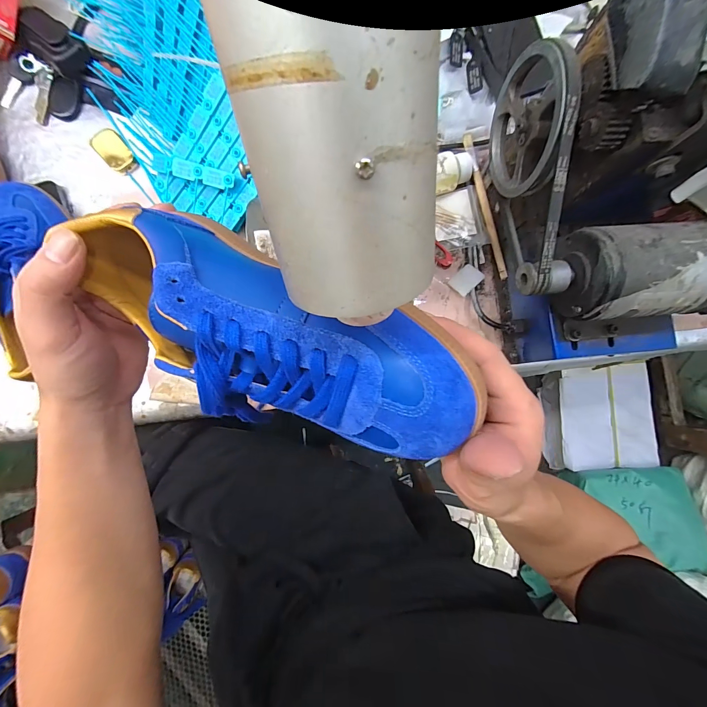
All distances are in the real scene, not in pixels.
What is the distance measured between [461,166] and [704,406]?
1.238 metres

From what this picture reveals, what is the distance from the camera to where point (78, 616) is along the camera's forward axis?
238 millimetres

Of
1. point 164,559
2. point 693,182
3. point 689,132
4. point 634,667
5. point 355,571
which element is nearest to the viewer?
point 634,667

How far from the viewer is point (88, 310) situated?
0.234 metres

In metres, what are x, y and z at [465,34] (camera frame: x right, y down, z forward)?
(0.162, -0.460, 0.486)

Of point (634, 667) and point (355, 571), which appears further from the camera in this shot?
point (355, 571)

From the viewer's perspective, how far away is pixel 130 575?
0.260 m

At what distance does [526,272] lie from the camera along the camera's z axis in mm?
323

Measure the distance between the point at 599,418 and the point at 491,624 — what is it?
101.1cm

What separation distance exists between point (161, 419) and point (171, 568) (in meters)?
0.689

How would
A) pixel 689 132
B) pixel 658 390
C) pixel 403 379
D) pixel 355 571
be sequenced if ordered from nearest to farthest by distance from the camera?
1. pixel 403 379
2. pixel 689 132
3. pixel 355 571
4. pixel 658 390

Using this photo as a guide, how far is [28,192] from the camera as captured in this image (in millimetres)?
393

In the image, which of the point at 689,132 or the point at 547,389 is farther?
the point at 547,389

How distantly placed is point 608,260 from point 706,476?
127.4cm

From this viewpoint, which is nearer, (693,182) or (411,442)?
(411,442)

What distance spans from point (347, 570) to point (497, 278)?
16.82 inches

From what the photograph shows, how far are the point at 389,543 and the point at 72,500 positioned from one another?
0.334 m

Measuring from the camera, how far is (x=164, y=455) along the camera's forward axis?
43.6 centimetres

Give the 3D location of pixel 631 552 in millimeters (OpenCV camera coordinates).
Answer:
(258, 184, 312)

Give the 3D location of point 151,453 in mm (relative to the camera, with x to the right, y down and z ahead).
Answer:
(-263, 130, 437)

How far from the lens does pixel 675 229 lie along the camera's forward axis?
30.5 cm

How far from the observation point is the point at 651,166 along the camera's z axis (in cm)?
27.9

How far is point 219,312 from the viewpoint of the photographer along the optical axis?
0.153m
